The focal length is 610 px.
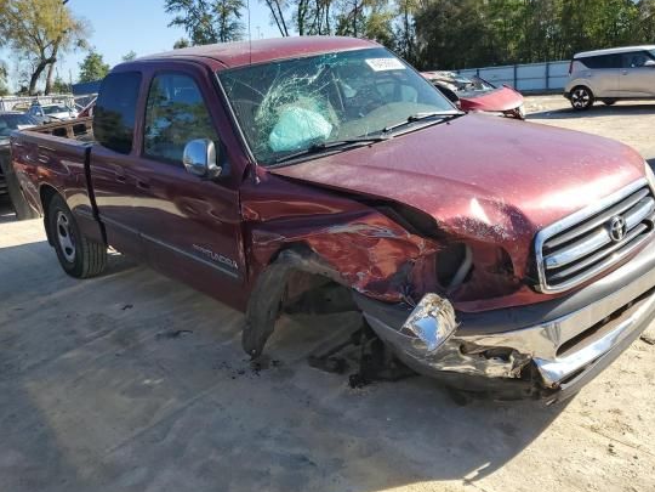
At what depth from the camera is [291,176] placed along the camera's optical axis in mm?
3148

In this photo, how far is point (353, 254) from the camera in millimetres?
2782

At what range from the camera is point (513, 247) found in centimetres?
253

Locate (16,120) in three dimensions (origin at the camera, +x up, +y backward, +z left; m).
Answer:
(2.29, -11.24, 5.71)

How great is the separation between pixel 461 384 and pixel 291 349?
1536mm

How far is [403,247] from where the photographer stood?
8.68 feet

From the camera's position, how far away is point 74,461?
312cm

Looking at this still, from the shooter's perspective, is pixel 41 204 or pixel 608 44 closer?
pixel 41 204

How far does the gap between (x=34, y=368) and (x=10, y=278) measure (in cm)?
243

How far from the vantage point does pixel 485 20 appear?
36.1 meters

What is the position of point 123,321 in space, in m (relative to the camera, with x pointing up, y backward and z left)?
(-0.58, -4.78, 1.58)

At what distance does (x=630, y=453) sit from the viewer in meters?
2.80

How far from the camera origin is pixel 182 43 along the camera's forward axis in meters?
42.2

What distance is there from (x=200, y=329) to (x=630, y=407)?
2810 millimetres

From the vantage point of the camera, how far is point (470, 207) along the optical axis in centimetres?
258

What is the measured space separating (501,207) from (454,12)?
37.5 meters

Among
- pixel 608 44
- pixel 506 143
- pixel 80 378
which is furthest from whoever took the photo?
pixel 608 44

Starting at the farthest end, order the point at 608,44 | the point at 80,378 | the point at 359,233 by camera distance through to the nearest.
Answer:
1. the point at 608,44
2. the point at 80,378
3. the point at 359,233

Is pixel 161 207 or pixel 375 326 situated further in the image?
pixel 161 207

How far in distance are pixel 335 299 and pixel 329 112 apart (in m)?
1.12

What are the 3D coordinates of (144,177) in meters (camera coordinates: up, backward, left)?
(0.47, -4.20, 1.25)

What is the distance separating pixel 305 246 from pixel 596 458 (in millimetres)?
1660

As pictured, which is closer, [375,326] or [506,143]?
[375,326]
